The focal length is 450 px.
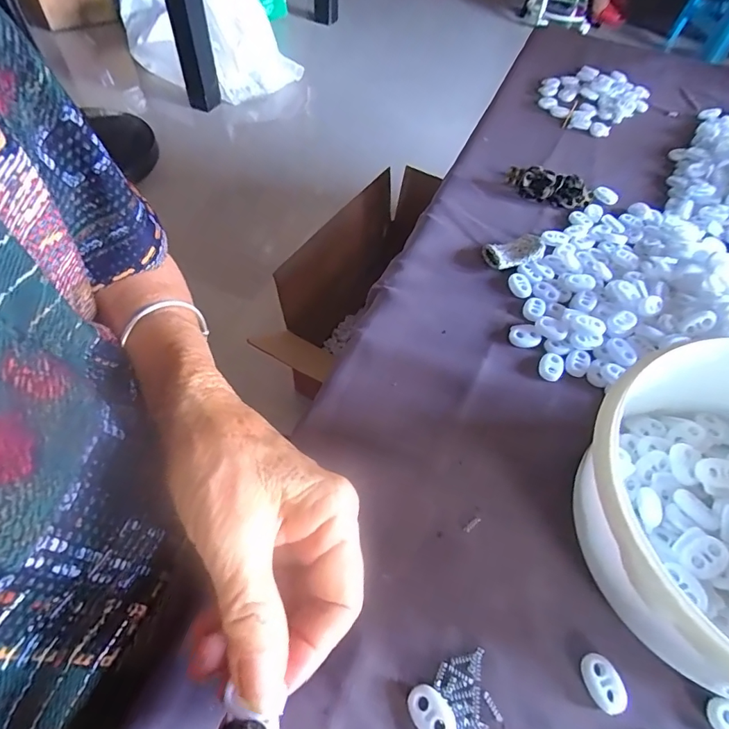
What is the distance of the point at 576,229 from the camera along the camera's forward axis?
389mm

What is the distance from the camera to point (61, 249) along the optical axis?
0.215 m

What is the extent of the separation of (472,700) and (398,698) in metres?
0.033

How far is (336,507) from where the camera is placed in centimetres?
18.0

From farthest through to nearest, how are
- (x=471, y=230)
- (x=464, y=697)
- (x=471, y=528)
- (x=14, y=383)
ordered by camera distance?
(x=471, y=230)
(x=471, y=528)
(x=464, y=697)
(x=14, y=383)

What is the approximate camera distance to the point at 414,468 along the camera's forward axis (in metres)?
0.260

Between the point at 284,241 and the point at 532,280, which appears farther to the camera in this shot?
the point at 284,241

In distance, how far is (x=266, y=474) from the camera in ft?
0.587

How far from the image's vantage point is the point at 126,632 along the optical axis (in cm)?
21.6

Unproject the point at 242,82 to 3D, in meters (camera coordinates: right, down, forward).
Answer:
(-0.420, -0.973, 1.554)

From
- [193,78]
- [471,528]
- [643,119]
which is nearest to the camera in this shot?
[471,528]

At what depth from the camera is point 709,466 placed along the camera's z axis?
229mm

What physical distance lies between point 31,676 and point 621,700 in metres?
0.249

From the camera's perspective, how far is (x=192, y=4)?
1.195m

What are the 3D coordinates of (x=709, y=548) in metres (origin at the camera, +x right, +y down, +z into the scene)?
(0.159, 0.084, 0.207)

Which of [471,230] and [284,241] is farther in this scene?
[284,241]

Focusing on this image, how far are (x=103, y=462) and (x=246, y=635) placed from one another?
0.092 m

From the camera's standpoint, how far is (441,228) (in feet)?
1.269

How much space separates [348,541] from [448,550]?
0.262 ft

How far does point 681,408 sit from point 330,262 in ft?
1.931

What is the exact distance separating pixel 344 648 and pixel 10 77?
281 mm

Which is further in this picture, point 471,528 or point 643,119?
point 643,119

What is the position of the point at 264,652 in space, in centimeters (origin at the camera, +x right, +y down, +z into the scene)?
(-3.4, 9.8, 15.4)
